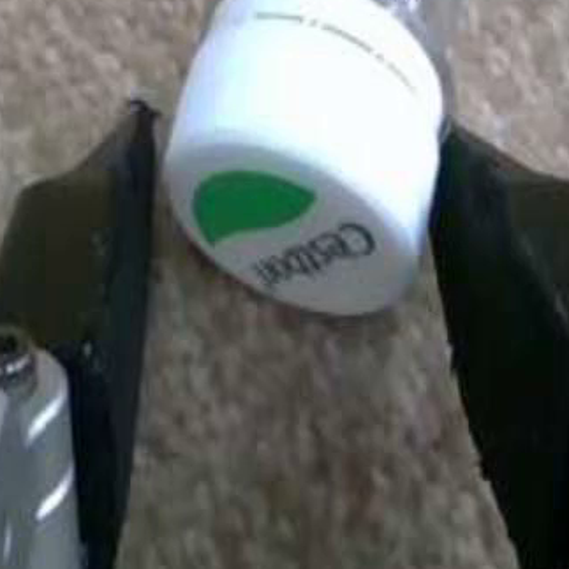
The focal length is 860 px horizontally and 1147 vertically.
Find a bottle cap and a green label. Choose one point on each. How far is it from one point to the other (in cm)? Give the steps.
Bottle cap: at (300, 169), depth: about 9.6 cm
Green label: at (235, 199), depth: about 10.3 cm
Offset across the image: about 0.8 cm
Depth offset = 10.3 - 9.6 = 0.7 cm
Distance = sqrt(offset across the image^2 + depth offset^2) = sqrt(0.8^2 + 0.7^2) = 1.1 cm
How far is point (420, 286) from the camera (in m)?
0.122
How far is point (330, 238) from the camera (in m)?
0.103
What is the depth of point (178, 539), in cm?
10.1
